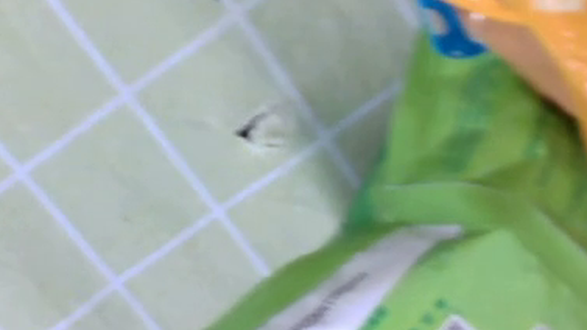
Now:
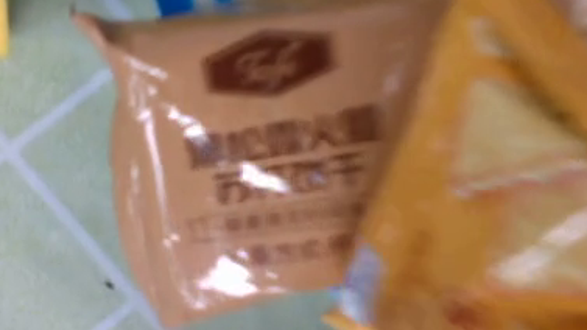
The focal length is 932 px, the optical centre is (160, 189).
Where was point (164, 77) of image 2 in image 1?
out of view
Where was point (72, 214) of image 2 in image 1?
out of view
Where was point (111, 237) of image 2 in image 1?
out of view
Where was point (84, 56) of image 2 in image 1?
out of view
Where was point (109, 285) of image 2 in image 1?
out of view
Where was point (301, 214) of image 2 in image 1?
out of view
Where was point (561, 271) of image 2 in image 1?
out of view
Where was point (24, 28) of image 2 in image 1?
out of view
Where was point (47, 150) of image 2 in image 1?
out of view
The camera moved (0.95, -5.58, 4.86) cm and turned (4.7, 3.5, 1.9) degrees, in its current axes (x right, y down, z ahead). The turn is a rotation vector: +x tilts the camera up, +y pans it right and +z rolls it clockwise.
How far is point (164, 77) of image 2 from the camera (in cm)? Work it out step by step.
In image 1: out of view, so can't triangulate
Depth by eye ≈ 15.3 cm
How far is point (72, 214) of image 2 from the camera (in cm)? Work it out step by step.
In image 1: out of view, so can't triangulate
Depth by eye ≈ 21.9 cm
